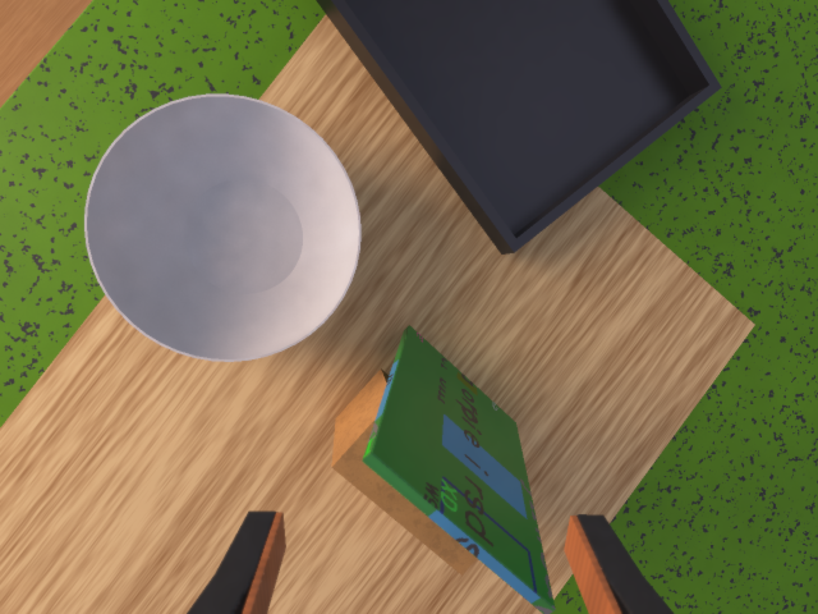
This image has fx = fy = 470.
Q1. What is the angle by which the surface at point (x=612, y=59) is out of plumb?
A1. about 90°

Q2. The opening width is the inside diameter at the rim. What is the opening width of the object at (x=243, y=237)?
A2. about 13 cm

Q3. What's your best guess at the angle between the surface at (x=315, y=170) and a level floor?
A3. about 44°

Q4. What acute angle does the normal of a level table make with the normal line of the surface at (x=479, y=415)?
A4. about 70°

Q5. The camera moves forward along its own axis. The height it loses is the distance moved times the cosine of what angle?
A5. about 8°

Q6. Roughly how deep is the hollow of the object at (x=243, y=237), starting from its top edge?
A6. about 4 cm

